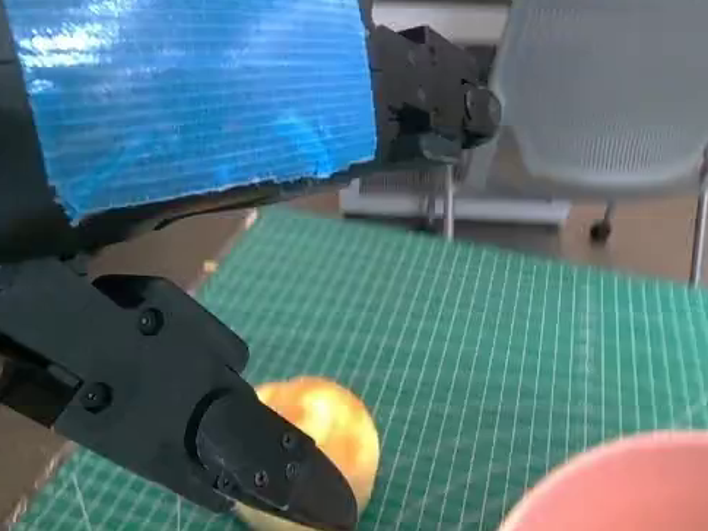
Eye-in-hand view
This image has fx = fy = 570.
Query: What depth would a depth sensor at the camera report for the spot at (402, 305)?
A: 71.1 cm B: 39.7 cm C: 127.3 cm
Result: B
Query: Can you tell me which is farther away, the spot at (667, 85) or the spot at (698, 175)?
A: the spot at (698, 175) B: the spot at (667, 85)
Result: A
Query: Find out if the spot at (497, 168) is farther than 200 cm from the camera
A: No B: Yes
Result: A
